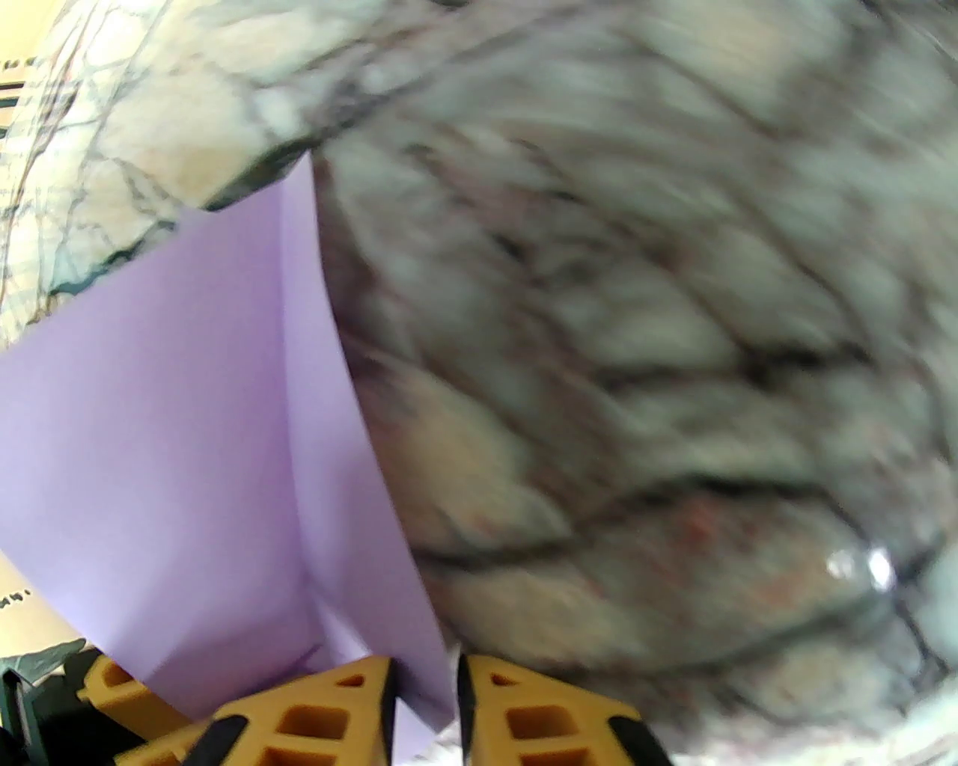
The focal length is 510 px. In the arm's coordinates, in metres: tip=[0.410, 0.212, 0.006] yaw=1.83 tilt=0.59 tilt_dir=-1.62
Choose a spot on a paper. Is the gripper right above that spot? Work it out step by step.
Paper: at (191, 467)
Spot straight below the gripper: (445, 637)
Gap right in the picture ~ -0.043 m
Gap up in the picture ~ 0.034 m
Picture right, in the arm's axes = (cos(yaw), sin(yaw)) = (cos(1.83), sin(1.83)) = (-0.256, 0.967)
Picture up, in the arm's axes = (-sin(yaw), cos(yaw)) = (-0.967, -0.256)
Move = gap right * picture right + gap up * picture up = -0.043 * (-0.256, 0.967) + 0.034 * (-0.967, -0.256) = (-0.022, -0.050) m
Goal = tip + move = (0.410, 0.212) + (-0.022, -0.050) = (0.388, 0.162) m
Length of the move = sqrt((-0.022)**2 + (-0.050)**2) = 0.055 m
Lined up (within 0.02 m)? 0.055 >= 0.02, so no
